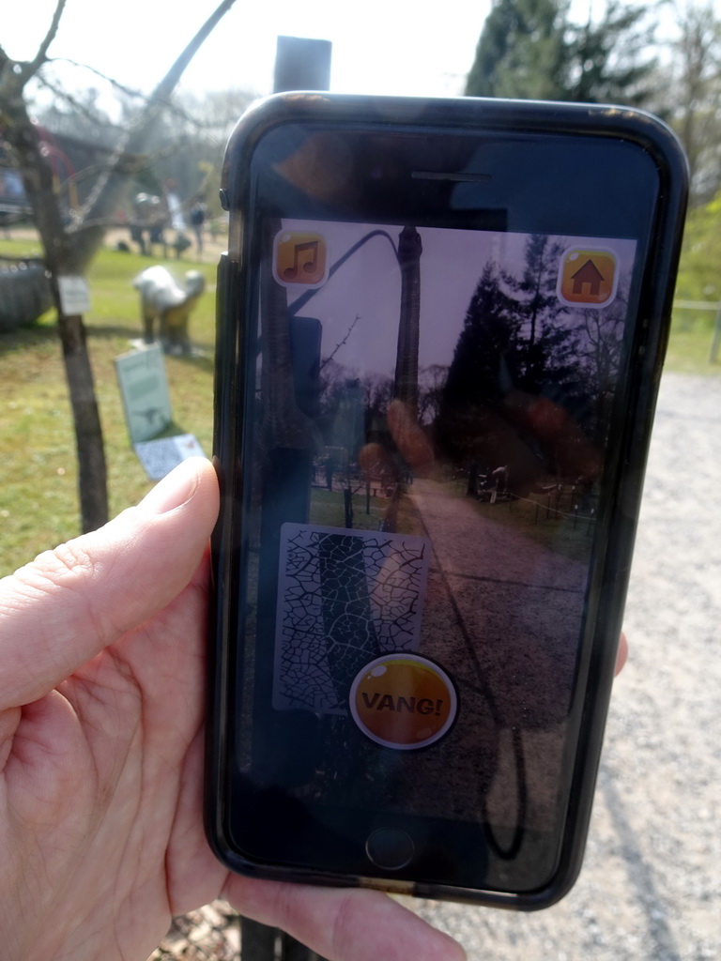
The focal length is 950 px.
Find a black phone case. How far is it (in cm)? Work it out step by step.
Position in the image: (626, 439)
Edge pixels: (401, 889), (482, 105)
Apparent span = sqrt((482 - 401)^2 + (889 - 105)^2) = 788 px
Real span: about 13.7 cm
Distance = focal length * real span / apparent span = 950 * 13.7 / 788 = 16.5 cm
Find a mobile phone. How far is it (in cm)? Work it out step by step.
Position in the image: (431, 480)
Edge pixels: (391, 889), (466, 99)
Apparent span = sqrt((466 - 391)^2 + (889 - 99)^2) = 794 px
Real span: about 14.3 cm
Distance = focal length * real span / apparent span = 950 * 14.3 / 794 = 17.1 cm
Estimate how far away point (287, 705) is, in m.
0.182
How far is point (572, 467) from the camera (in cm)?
17.0
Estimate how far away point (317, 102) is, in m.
0.158
